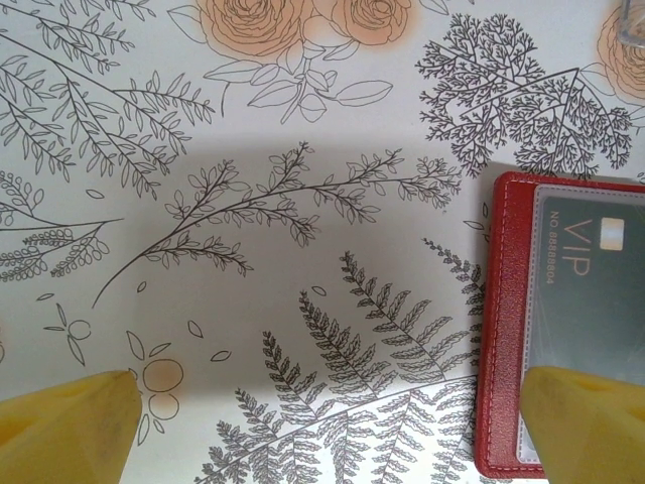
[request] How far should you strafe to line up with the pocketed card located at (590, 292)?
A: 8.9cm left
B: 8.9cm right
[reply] B
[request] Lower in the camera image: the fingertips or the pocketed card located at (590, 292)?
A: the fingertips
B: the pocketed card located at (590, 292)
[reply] A
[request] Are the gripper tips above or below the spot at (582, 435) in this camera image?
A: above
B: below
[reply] A
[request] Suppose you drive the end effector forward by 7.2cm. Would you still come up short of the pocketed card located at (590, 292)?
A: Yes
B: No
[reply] B
